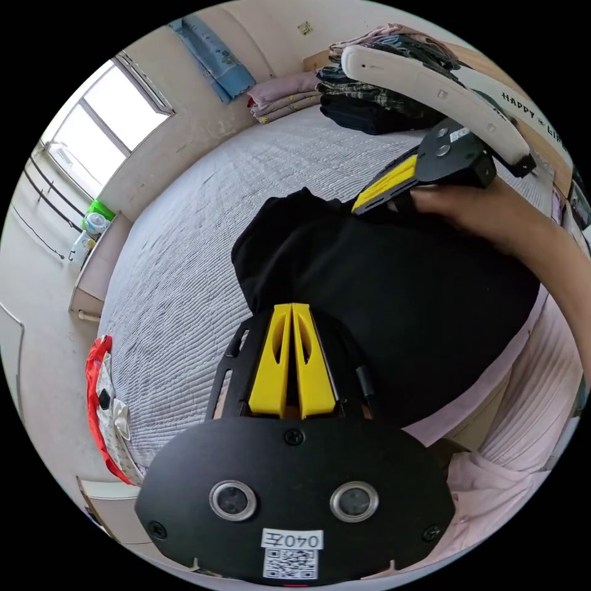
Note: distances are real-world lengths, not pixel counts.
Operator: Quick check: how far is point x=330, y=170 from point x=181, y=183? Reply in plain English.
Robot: ~134.9 cm
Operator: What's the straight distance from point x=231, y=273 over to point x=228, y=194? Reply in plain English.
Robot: They're about 37.2 cm apart.
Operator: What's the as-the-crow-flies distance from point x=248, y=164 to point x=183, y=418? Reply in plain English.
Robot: My estimate is 83.8 cm.
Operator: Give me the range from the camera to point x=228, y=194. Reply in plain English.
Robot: About 48.2 cm from the camera.
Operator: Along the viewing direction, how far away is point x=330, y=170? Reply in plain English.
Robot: 34.1 cm from the camera.
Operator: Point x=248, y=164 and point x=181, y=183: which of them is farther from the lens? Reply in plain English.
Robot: Point x=181, y=183 is more distant.
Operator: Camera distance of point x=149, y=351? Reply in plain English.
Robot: It's about 31.0 cm away.
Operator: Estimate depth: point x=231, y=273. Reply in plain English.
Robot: 29.6 cm.
